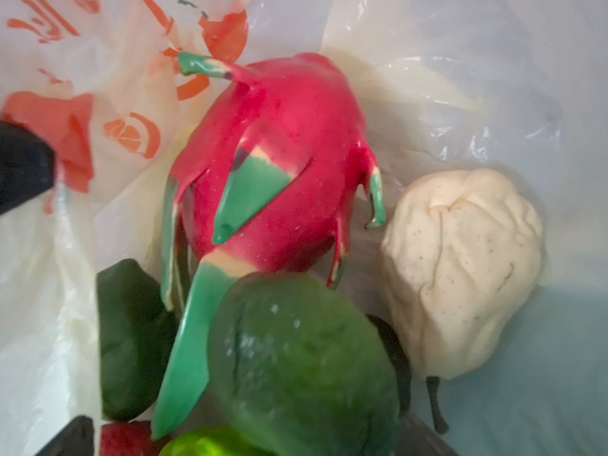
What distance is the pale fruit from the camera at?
14.9 cm

